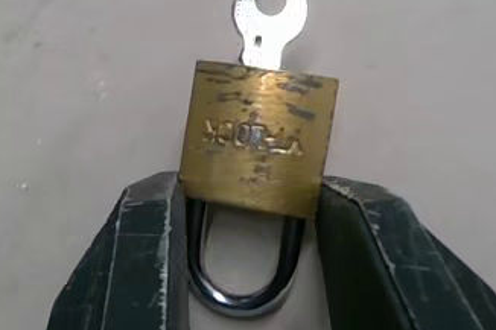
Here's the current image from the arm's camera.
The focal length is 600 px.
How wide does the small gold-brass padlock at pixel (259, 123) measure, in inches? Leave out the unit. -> 1
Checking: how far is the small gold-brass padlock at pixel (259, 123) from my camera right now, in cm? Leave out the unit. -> 10
